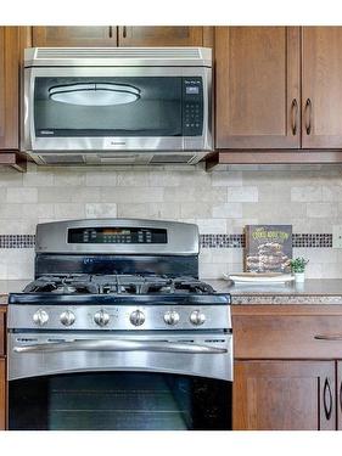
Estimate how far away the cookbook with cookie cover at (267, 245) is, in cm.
257.0
